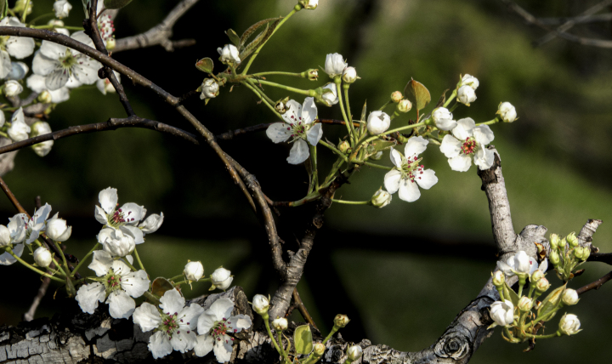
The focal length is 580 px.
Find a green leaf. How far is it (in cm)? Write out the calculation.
Pixel: (550, 304)
Edge pixels: (539, 320), (566, 282)
Apparent span = √((566 − 539)² + (320 − 282)²) = 47 px
Physical span ≈ 1.8 cm
Depth = focal length × physical span ÷ apparent span = 580 × 1.8 ÷ 47 = 22.2 cm
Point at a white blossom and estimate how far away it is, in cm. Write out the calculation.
Pixel: (112, 287)
Edge pixels: (76, 292), (150, 281)
Apparent span = √((150 − 76)² + (292 − 281)²) = 75 px
Physical span ≈ 2.9 cm
Depth = focal length × physical span ÷ apparent span = 580 × 2.9 ÷ 75 = 22.4 cm
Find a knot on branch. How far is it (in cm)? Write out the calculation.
Pixel: (453, 346)
Edge pixels: (433, 348), (471, 345)
Apparent span = √((471 − 433)² + (348 − 345)²) = 38 px
Physical span ≈ 1.5 cm
Depth = focal length × physical span ÷ apparent span = 580 × 1.5 ÷ 38 = 22.9 cm
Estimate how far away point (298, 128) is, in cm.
23.5
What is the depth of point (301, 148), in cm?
23.8
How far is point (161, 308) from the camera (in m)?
0.229
